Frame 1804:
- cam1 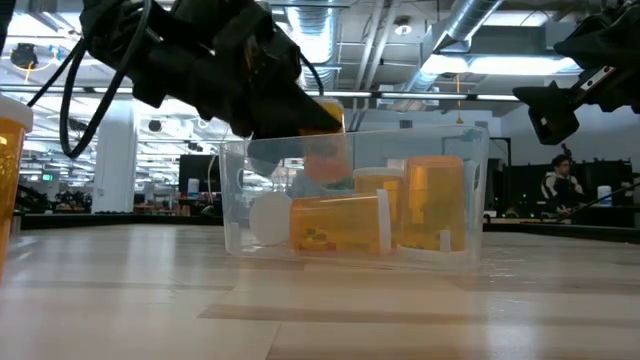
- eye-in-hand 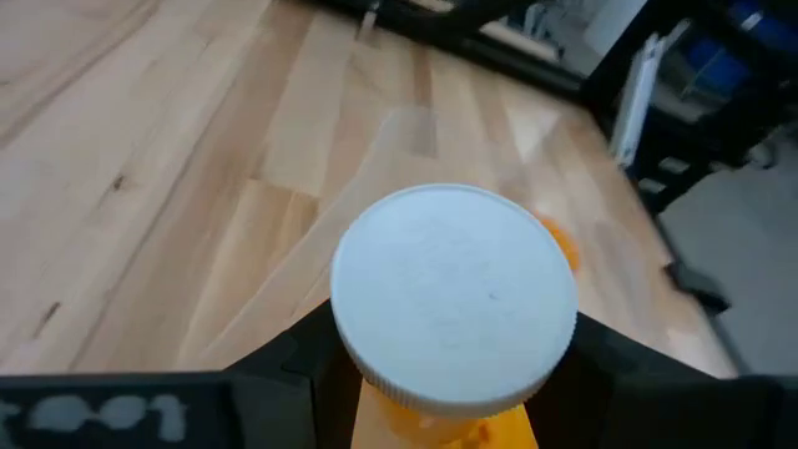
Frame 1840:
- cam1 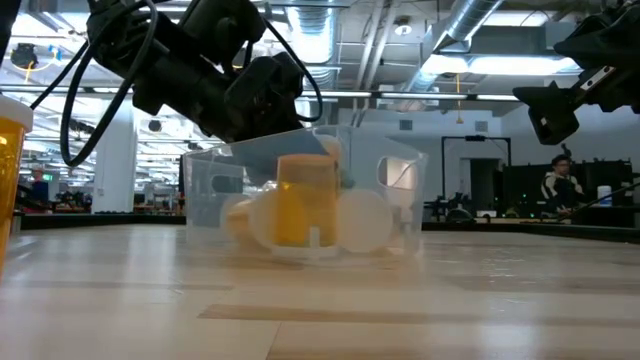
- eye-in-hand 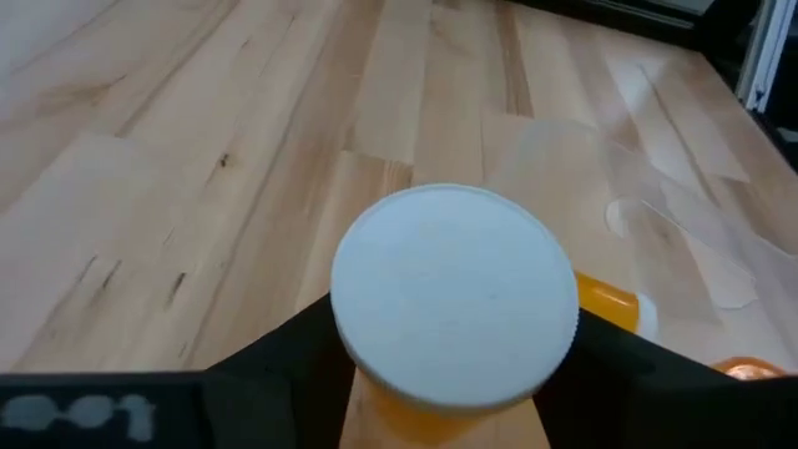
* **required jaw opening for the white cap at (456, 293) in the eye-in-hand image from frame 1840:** 45 millimeters
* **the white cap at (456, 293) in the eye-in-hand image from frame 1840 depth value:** 73 millimeters
